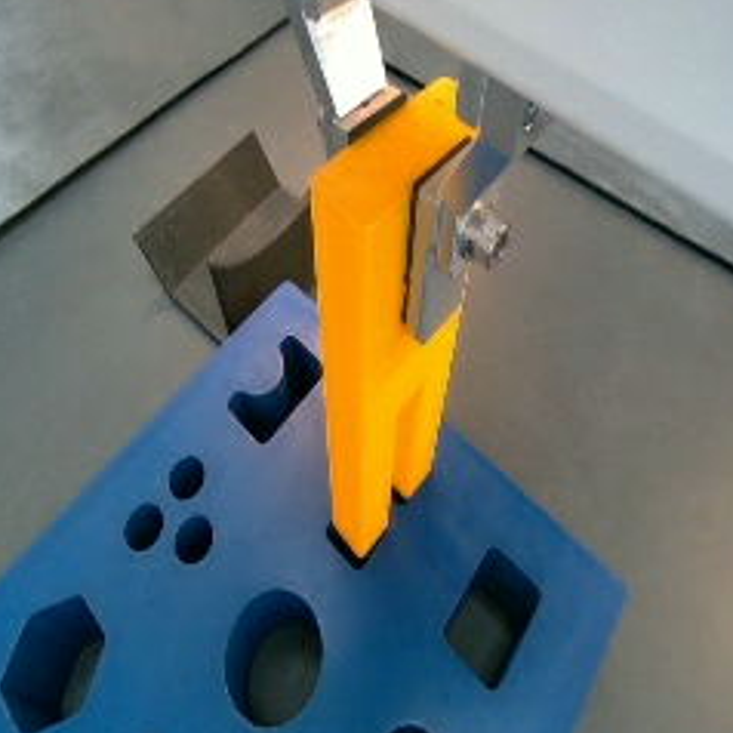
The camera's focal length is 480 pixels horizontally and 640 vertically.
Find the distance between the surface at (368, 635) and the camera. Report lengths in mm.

214

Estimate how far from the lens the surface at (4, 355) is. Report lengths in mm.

347

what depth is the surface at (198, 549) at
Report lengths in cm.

24.9

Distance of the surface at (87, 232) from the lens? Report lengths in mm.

403

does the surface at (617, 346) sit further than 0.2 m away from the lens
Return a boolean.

True

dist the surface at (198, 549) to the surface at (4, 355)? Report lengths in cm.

21.5

